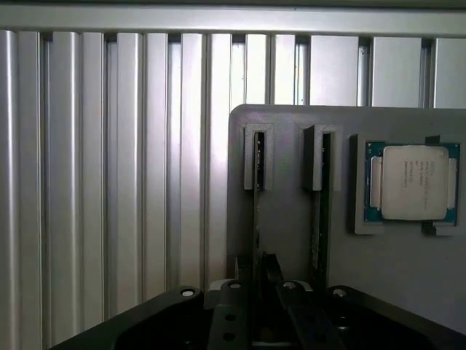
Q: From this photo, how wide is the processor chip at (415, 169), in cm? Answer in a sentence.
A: The span of the processor chip at (415, 169) from edge to edge is 3.8 cm.
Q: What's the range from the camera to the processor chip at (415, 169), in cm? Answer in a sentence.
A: Looking through the camera, the processor chip at (415, 169) is about 15.9 cm away.
